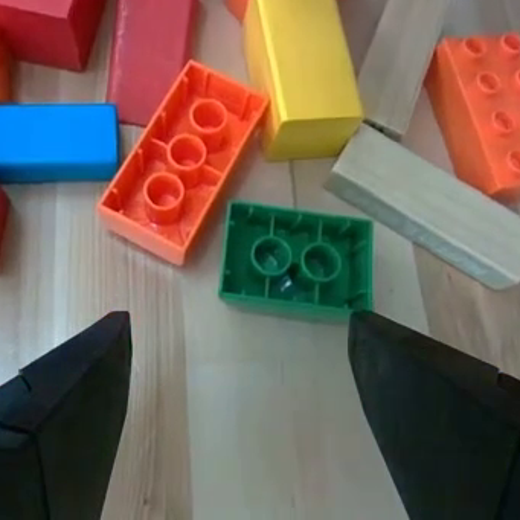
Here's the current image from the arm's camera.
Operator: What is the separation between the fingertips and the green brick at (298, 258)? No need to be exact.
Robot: ~6 cm
